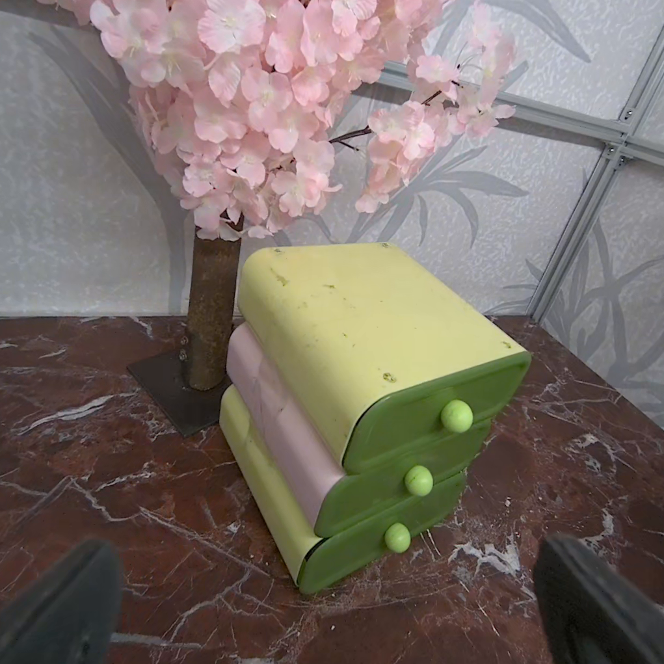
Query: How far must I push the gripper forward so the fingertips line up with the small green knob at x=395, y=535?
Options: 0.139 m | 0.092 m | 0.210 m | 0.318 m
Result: 0.210 m
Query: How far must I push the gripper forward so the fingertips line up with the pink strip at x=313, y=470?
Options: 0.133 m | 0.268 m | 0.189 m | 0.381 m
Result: 0.189 m
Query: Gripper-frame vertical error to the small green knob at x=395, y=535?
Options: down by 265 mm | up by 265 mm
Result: down by 265 mm
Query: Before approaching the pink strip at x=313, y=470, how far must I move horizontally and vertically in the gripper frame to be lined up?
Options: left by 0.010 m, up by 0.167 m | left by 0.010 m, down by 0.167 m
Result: left by 0.010 m, down by 0.167 m
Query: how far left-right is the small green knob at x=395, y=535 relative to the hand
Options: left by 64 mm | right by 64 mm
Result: right by 64 mm
